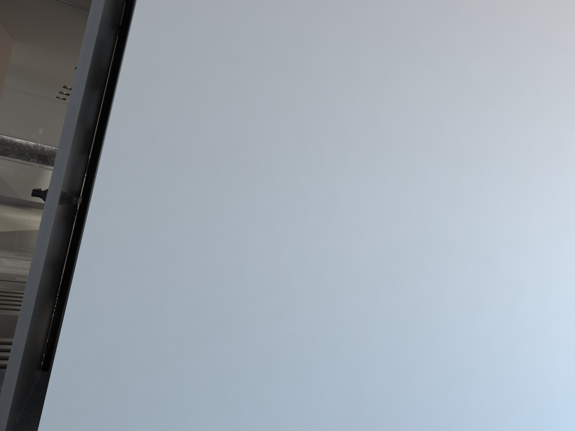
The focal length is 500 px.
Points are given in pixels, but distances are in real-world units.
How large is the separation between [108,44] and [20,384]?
1.51 metres

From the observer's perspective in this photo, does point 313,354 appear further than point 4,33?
No

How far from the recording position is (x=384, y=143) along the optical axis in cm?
164

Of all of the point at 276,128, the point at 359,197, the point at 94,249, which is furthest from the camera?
the point at 359,197

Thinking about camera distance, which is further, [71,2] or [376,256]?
[71,2]

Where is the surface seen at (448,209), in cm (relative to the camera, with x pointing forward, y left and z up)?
(174, -58, 2)

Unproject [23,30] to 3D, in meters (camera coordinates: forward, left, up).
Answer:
(6.07, 3.00, 2.12)

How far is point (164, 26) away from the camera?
1.41 metres

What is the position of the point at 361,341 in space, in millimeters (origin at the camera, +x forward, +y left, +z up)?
(1667, -247, -424)

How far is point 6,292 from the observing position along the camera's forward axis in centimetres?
426

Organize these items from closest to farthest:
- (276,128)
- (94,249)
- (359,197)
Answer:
(94,249), (276,128), (359,197)

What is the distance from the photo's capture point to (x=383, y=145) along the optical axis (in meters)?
1.64

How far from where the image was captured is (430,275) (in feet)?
5.70

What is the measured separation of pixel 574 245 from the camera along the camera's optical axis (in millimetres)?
1946

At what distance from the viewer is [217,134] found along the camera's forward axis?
1476 mm

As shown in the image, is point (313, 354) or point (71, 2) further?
point (71, 2)

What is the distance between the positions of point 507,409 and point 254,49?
163 centimetres

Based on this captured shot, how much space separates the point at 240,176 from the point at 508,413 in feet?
4.60

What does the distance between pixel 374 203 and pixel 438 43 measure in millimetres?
606

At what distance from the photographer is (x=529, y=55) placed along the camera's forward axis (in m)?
1.81

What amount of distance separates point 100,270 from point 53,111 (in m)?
12.2

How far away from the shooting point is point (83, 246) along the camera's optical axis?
4.56ft

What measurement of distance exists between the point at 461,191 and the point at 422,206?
175mm
